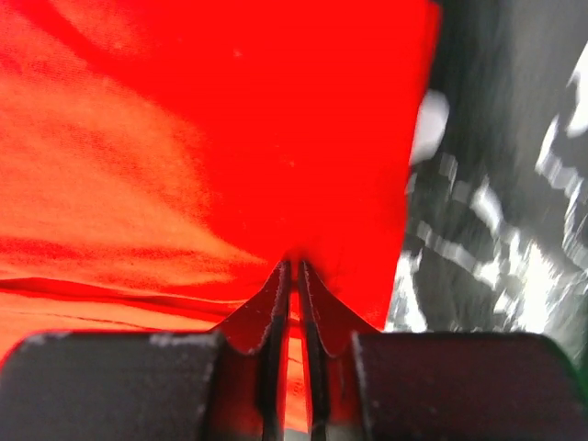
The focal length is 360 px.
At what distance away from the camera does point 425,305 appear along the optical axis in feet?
0.513

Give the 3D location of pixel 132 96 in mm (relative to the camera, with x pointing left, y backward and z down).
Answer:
(50, -108, -39)

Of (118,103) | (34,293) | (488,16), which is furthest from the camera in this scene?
(34,293)

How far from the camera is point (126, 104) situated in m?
0.110

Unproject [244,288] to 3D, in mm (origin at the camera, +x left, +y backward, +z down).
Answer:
(22, -151, 27)

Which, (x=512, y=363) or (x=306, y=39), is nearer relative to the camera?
(x=512, y=363)

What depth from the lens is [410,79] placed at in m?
0.099

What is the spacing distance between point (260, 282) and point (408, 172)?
61 millimetres

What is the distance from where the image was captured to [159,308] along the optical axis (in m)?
0.167

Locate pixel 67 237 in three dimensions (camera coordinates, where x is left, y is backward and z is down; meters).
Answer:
(0.093, -0.145, 0.005)

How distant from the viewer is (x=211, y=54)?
0.318 ft

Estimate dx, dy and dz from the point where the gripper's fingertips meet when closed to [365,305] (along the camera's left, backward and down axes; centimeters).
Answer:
(-3.0, -0.4, 1.5)

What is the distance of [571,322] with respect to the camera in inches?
5.95

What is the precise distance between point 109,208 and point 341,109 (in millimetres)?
92

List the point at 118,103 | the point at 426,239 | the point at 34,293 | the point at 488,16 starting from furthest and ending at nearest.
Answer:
the point at 34,293
the point at 426,239
the point at 118,103
the point at 488,16

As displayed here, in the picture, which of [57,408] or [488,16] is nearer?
[57,408]

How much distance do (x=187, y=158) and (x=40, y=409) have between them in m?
0.097

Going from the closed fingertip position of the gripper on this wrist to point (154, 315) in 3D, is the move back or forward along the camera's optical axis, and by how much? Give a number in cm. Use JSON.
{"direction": "forward", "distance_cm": 2.1}

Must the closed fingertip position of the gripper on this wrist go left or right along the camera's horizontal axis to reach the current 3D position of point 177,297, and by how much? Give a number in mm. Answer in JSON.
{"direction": "left", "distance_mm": 51}

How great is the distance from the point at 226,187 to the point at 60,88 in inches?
2.29

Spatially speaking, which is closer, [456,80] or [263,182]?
[456,80]

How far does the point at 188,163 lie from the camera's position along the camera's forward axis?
0.393 ft

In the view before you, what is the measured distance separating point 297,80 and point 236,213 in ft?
0.169

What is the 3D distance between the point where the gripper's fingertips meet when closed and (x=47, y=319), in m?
0.138

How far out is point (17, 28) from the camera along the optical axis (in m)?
0.101

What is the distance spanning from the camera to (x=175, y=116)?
4.34 inches

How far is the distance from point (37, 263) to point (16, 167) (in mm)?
48
